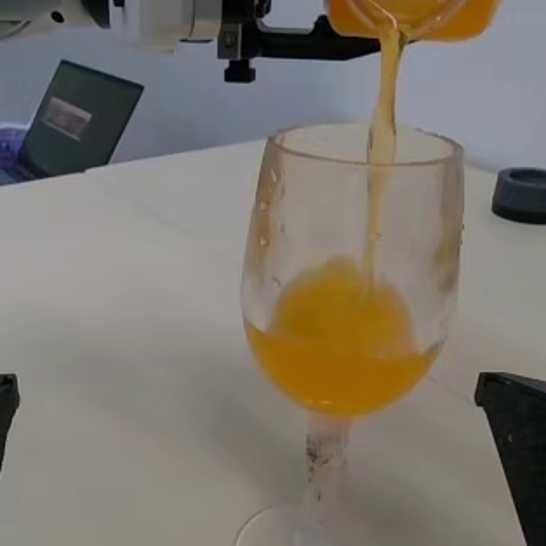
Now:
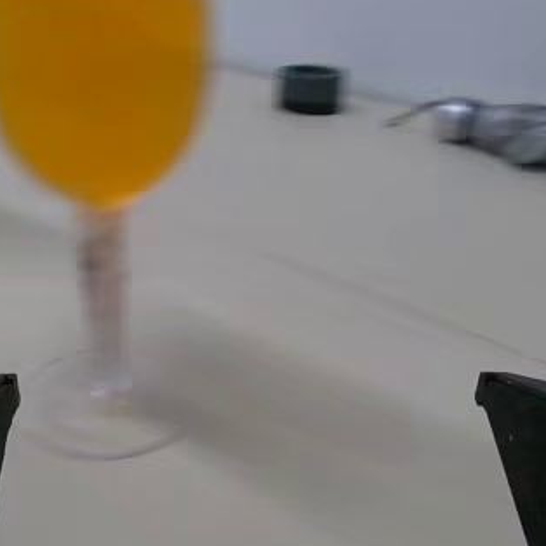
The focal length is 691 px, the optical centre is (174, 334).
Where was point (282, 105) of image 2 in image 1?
[501, 209]
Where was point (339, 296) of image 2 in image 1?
out of view
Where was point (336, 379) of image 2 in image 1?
out of view
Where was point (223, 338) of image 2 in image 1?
[425, 502]
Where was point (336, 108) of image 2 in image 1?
out of view
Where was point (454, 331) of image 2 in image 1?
out of view
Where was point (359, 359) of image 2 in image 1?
out of view
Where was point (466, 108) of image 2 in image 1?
out of view
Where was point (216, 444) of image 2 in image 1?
out of view
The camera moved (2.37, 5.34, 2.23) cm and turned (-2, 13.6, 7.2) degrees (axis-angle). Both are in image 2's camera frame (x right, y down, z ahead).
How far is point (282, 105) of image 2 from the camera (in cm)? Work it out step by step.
Match in image 1: (501, 209)
Lens distortion: small
Corrected for the turn = (501, 209) rotated by (2, -13.6, -7.2) degrees = (302, 167)
Shift in y = 167 - 105 = 62 px
Pixels from centre = 167 - 334 = -167 px
Depth = (focal length · move down - pixels from centre · move ahead) / shift = (691 · 5.34 - (-167) · 2.23) / 62 = (3689.94 - (-372.41)) / 62 = 4062.35 / 62 = 65.5 cm
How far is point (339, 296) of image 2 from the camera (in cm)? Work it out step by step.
Match in image 1: out of view, so can't triangulate
Depth by eye ≈ 34.6 cm
